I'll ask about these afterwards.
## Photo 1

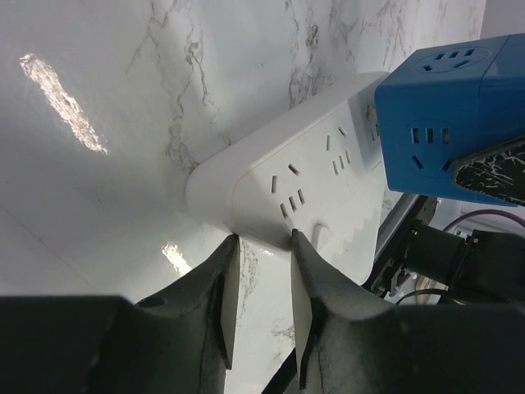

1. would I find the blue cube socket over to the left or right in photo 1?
Right
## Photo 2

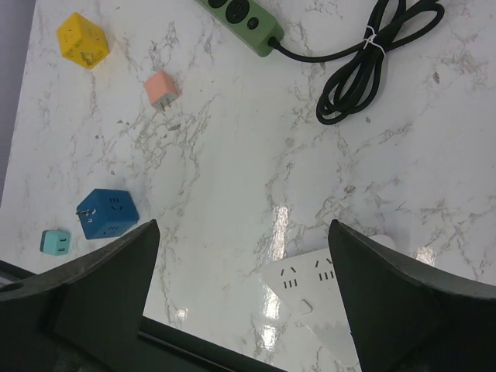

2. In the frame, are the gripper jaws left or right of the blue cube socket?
Right
